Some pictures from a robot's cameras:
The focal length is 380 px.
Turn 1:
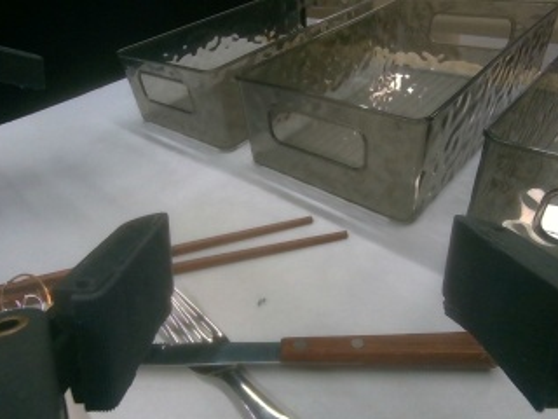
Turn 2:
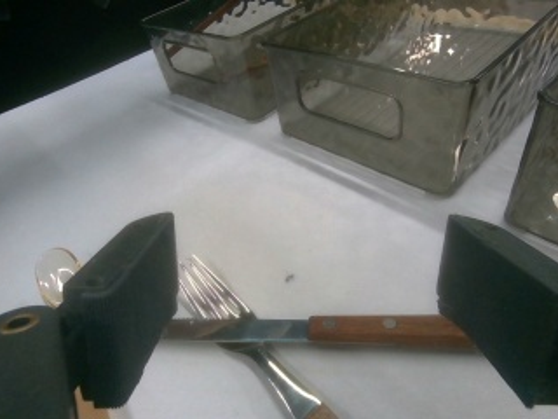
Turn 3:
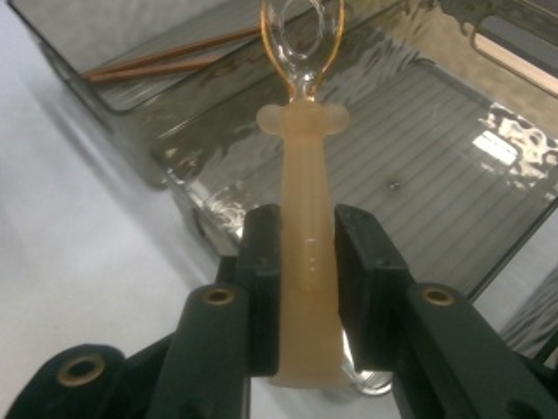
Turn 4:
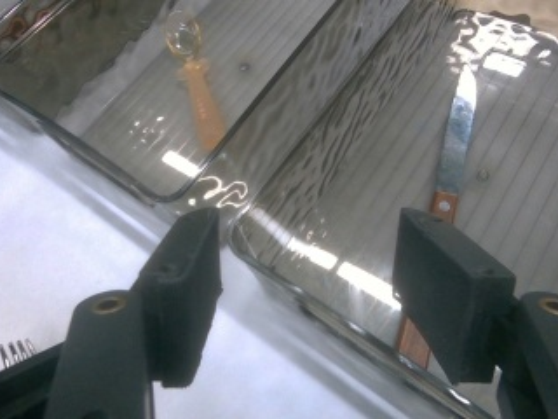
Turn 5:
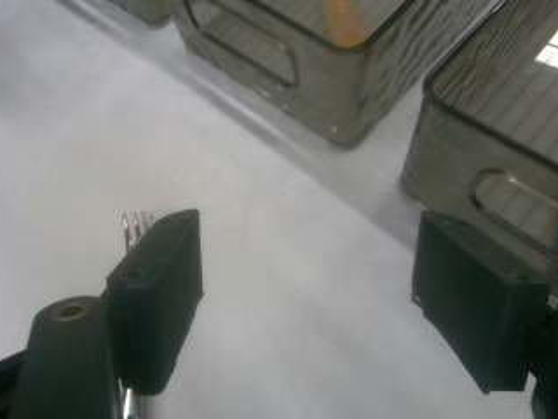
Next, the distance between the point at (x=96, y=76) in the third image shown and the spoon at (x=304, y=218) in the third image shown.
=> About 29.4 cm
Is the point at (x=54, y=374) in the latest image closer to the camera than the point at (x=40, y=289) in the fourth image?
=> Yep
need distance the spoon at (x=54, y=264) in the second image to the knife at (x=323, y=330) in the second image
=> About 17.6 cm
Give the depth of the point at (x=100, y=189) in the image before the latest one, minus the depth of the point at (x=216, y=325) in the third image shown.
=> 20.1 cm
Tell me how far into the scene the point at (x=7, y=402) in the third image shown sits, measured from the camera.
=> About 19.8 cm
